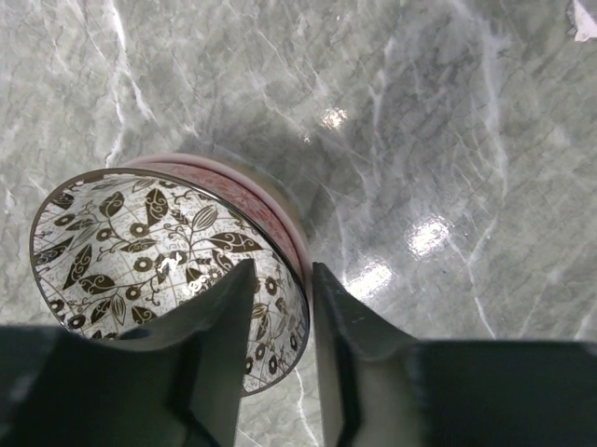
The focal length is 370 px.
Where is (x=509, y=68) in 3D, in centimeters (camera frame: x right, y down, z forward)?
(10.1, -7.5, 17.1)

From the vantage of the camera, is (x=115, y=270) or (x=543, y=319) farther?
(x=543, y=319)

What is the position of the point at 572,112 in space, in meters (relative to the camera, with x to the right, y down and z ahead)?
(0.131, -0.054, 0.172)

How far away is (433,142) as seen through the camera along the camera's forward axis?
187 millimetres

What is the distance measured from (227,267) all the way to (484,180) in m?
0.143

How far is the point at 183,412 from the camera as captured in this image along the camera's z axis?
0.062 m

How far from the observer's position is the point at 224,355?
3.42 inches

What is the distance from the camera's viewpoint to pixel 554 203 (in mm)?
186

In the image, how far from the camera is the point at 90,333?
17.1 centimetres

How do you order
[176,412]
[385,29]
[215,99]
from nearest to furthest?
[176,412], [385,29], [215,99]

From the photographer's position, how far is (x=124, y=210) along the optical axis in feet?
0.598

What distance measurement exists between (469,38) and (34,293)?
0.319 metres

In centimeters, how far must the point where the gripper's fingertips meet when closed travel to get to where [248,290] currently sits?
2.6

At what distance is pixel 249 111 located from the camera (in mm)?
197

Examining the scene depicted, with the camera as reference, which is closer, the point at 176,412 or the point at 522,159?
the point at 176,412

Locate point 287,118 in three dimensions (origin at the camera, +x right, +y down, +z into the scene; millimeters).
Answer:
(-5, -57, 195)

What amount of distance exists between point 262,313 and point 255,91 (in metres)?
0.117

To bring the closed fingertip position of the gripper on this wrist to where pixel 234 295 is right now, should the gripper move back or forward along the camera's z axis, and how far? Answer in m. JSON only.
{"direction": "back", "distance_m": 0.045}

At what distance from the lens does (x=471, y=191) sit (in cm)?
19.1

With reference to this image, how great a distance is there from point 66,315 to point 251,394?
0.093 metres

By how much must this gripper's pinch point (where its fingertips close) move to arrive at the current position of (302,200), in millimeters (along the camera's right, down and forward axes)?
(9, -32, 59)

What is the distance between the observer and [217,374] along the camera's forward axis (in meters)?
0.081

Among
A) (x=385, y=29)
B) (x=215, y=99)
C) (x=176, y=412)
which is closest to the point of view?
(x=176, y=412)

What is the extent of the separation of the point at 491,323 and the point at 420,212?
8.1 centimetres

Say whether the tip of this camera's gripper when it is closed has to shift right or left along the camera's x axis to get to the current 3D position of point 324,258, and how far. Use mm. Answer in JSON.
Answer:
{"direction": "right", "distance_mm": 22}

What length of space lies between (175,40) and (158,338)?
175mm

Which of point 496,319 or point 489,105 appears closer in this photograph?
point 489,105
